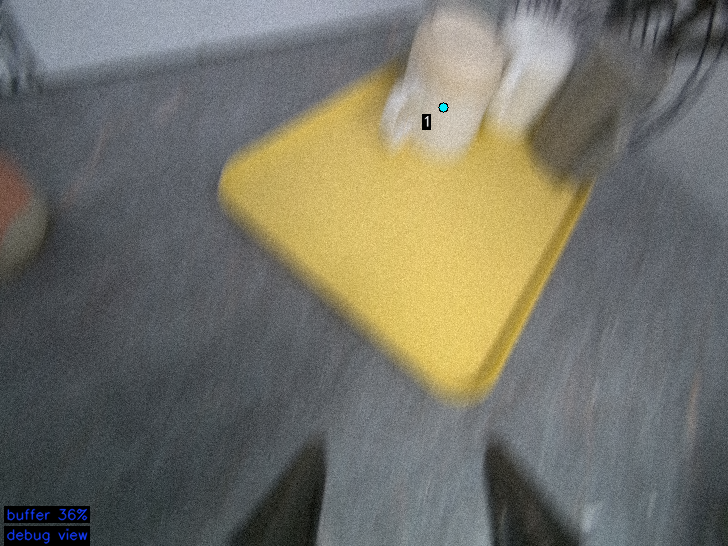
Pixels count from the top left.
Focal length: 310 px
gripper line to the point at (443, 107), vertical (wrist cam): Up: 9.2 cm
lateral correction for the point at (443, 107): Right: 3.9 cm
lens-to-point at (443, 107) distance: 28.2 cm
